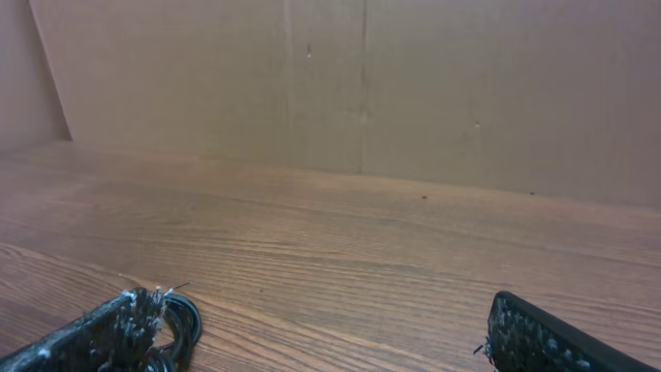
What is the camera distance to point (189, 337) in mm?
310

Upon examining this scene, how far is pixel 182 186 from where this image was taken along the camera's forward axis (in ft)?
2.053

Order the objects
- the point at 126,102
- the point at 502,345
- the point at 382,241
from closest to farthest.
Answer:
the point at 502,345, the point at 382,241, the point at 126,102

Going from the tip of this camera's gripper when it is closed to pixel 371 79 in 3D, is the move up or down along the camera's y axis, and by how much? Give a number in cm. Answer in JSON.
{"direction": "up", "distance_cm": 21.6}

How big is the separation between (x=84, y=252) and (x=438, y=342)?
44.9 cm

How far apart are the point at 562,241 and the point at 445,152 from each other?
0.222m

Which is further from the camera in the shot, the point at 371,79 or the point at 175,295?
the point at 371,79

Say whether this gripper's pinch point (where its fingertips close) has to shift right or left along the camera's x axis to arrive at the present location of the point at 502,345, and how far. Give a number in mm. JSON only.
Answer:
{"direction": "right", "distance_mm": 47}

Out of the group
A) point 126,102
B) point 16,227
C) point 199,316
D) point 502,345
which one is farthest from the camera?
point 126,102

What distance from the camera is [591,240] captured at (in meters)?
0.436

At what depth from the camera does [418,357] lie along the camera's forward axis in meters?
0.290

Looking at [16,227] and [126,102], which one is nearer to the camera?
[16,227]

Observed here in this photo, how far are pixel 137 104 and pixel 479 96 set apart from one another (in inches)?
28.67

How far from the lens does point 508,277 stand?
0.376m

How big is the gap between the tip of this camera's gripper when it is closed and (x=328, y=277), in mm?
300

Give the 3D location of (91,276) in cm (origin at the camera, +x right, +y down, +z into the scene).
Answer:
(-28.2, 11.0, 39.7)

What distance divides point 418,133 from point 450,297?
1.035 feet

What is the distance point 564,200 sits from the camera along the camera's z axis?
1.752 feet

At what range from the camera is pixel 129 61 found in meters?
0.735

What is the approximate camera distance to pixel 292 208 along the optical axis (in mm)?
539

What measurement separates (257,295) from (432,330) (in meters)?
0.182

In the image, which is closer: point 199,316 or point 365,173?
point 199,316

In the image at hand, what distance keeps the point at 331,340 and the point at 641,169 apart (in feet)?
1.743

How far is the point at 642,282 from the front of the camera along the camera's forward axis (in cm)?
36.4

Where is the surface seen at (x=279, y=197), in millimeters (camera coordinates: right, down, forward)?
(-82, 23, 571)

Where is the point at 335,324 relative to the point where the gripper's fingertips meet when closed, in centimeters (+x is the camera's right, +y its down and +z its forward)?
(0.7, 10.1, 22.9)

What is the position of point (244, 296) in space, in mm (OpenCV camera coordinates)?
(-90, 121, 362)
